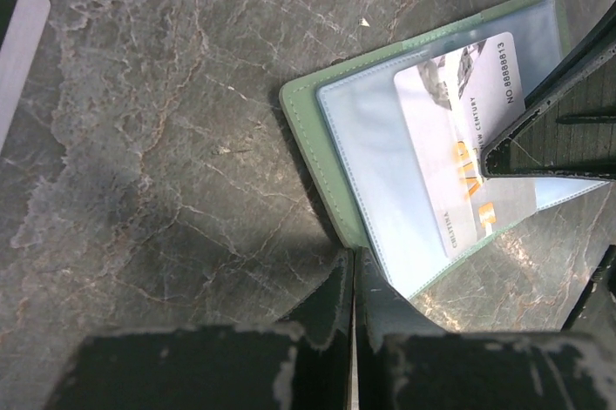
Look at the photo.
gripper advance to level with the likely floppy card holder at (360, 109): 4 centimetres
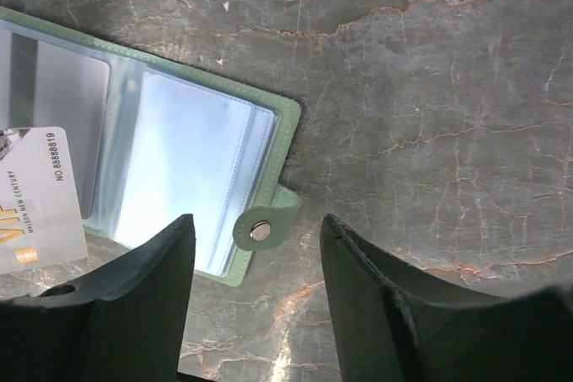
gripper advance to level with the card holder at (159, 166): 4 centimetres
